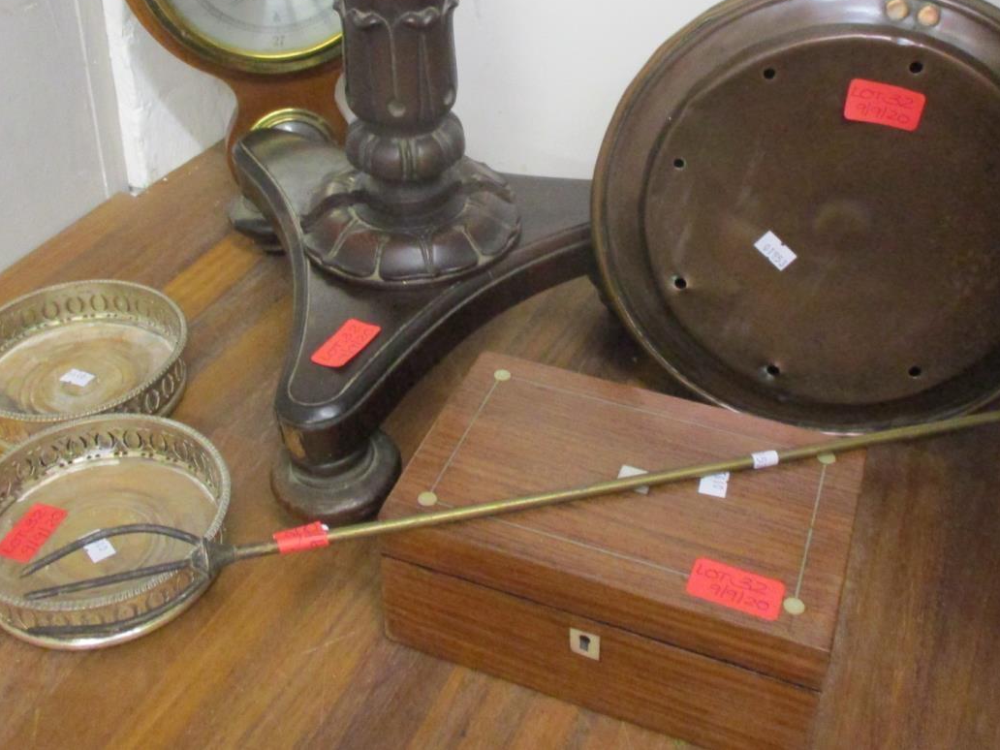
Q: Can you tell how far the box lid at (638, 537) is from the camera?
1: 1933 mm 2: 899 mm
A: 2
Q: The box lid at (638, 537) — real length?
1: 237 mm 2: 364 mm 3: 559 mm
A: 1
